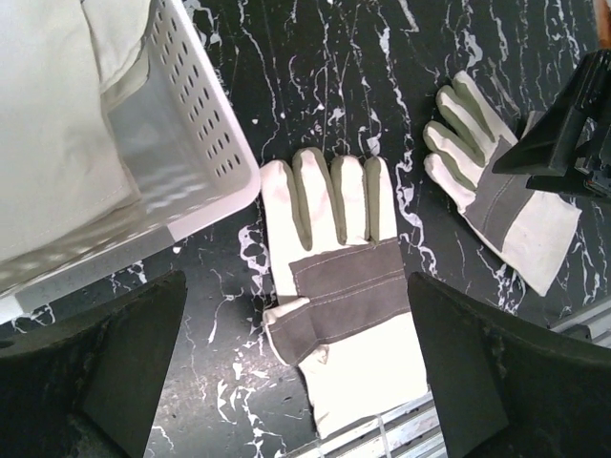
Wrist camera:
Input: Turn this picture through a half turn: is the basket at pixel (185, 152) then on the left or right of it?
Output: right
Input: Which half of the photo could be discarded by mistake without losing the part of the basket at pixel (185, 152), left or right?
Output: right
